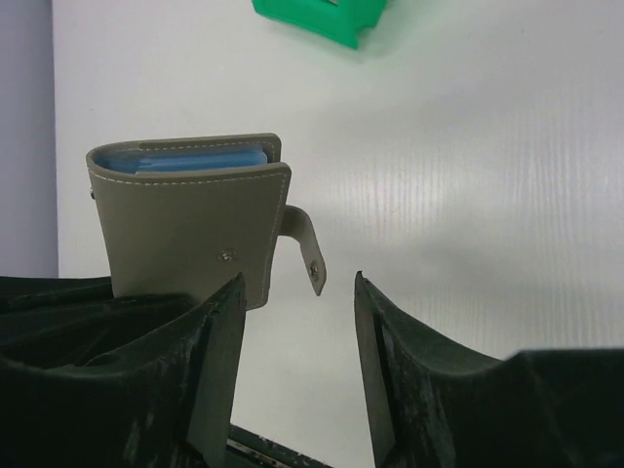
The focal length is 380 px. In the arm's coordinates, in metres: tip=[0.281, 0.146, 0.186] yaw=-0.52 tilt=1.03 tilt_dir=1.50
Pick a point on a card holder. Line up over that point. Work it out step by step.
Card holder: at (185, 228)
Spot straight below the gripper: (441, 263)
Error right in the image ≈ -0.044 m
Error up in the image ≈ 0.023 m
Image right, in the arm's axes = (cos(yaw), sin(yaw)) = (cos(-0.52), sin(-0.52)) = (0.868, -0.497)
Image up, in the arm's axes = (-sin(yaw), cos(yaw)) = (0.497, 0.868)
Move = error right × image right + error up × image up = -0.044 × (0.868, -0.497) + 0.023 × (0.497, 0.868) = (-0.027, 0.042) m
Target = tip + move = (0.281, 0.146) + (-0.027, 0.042) = (0.254, 0.188) m
Distance to move = √((-0.027)² + 0.042²) = 0.050 m
Already lined up (within 0.02 m)? 0.050 ≥ 0.02, so no
